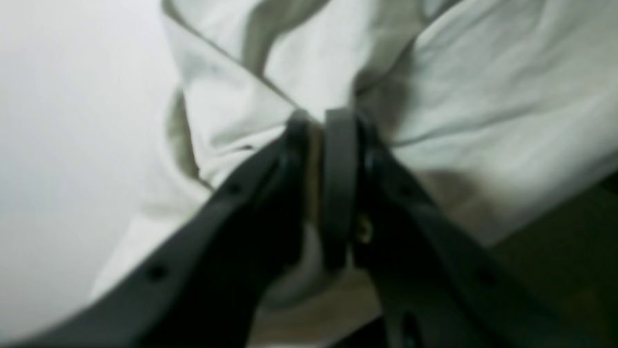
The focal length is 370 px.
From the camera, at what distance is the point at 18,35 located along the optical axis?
0.206 meters

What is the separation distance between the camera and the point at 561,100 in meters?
0.126

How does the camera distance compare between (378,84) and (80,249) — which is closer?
(378,84)

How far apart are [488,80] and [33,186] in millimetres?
260

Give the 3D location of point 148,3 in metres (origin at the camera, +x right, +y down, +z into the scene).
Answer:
(-0.074, -0.078, 0.170)

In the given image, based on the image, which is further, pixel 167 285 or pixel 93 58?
pixel 93 58

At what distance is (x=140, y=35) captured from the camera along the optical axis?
17.7cm

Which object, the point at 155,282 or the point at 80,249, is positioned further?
the point at 80,249

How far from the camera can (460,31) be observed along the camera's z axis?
0.422 ft

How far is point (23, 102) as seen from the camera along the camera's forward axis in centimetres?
21.9

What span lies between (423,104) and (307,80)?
0.046 meters

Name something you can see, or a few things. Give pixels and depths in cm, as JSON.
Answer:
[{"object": "t-shirt", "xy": [493, 42], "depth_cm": 12.6}]

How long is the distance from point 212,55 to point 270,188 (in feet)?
0.231

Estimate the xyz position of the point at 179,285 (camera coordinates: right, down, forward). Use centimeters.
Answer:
(-2.1, 1.8, 6.2)

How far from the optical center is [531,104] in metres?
0.129

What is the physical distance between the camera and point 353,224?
104mm

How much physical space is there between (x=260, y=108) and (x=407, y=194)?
0.071 m

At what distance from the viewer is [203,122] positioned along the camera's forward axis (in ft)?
0.491
